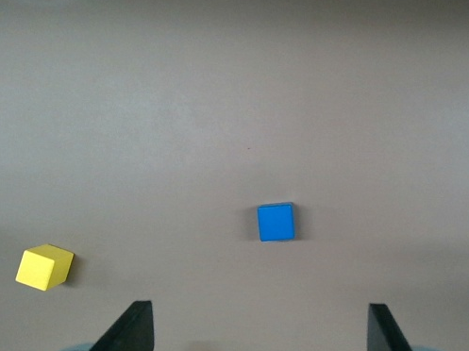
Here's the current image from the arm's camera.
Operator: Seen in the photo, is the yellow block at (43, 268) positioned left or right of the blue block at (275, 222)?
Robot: left
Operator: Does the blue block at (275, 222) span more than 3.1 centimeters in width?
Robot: Yes
